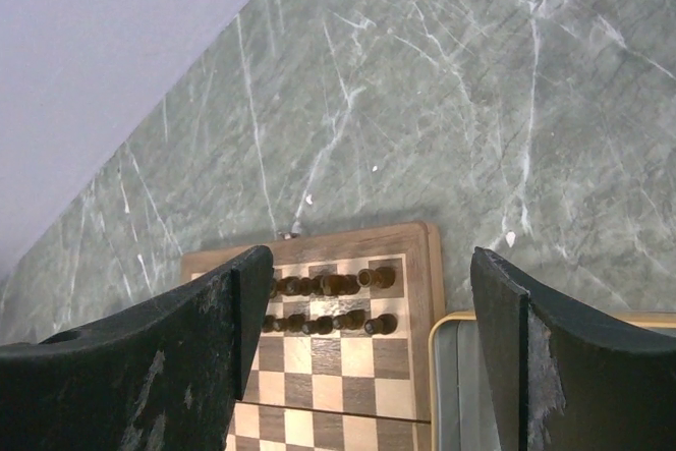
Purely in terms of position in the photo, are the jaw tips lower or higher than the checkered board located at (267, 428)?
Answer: Higher
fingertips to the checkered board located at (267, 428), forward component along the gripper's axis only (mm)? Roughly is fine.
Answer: 16 millimetres
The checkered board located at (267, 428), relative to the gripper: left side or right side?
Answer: Left
